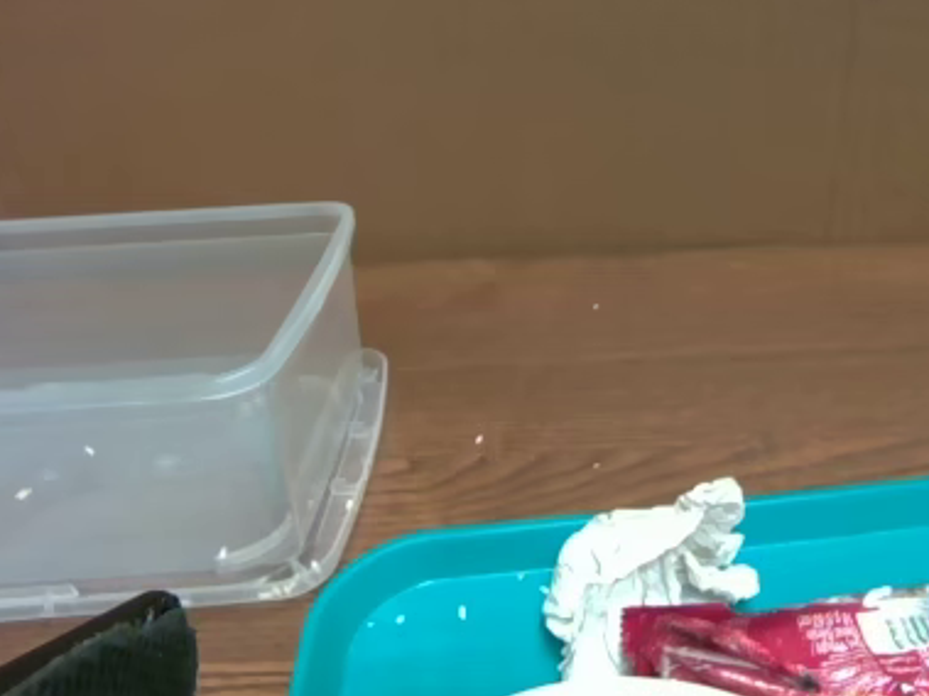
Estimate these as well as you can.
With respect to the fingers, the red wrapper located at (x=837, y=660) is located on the right.
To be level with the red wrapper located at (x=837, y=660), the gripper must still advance 13.0 cm.
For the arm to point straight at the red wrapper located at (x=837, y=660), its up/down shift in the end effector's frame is 14.4 cm down.
